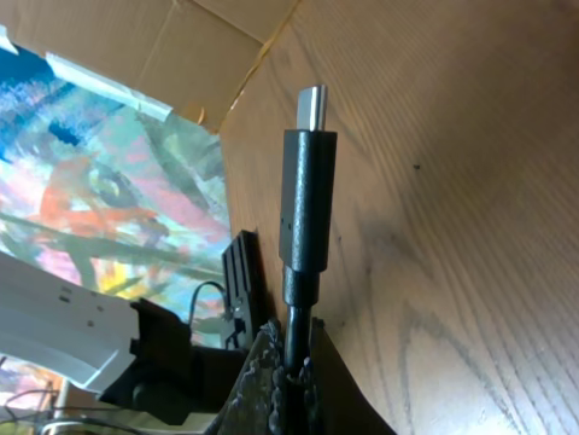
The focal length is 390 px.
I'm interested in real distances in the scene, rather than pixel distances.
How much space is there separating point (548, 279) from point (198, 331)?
1.12 metres

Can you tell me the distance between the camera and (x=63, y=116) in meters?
0.76

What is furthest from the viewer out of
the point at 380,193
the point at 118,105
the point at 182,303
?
the point at 182,303

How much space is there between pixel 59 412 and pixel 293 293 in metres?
0.28

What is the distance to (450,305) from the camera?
0.28 m

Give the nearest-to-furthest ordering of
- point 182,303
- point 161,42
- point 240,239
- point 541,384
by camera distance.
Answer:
point 541,384
point 240,239
point 161,42
point 182,303

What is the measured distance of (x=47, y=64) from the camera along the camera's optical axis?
0.69m

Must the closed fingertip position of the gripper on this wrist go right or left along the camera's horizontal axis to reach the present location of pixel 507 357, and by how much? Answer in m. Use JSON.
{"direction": "right", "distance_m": 0.133}

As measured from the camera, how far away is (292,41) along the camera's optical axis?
64.4cm

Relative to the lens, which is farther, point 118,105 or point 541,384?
point 118,105

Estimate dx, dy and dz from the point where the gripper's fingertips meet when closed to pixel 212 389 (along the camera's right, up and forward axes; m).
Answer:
(-0.067, -0.121, 0.258)

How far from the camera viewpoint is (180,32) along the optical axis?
0.68 m

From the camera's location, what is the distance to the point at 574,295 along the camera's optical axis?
218 millimetres

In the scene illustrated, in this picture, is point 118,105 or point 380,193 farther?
point 118,105

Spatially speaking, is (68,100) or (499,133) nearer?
(499,133)

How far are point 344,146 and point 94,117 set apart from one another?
1.901ft

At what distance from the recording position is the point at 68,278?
108.6 cm

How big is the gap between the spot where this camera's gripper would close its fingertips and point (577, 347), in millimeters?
196

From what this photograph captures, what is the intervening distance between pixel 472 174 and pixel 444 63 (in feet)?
0.39

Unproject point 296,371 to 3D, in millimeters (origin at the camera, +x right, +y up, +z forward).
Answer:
(1, -31, 79)

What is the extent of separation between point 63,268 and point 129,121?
20.42 inches

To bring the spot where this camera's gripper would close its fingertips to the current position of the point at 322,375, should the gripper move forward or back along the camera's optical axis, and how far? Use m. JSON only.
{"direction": "back", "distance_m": 0.025}

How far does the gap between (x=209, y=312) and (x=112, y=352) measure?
3.211 ft

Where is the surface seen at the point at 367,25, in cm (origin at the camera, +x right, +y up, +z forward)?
(9.4, 23.2, 47.4)

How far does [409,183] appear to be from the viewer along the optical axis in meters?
0.34

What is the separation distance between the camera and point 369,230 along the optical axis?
364 millimetres

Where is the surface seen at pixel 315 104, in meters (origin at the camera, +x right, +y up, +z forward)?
(0.005, 0.023, 0.080)
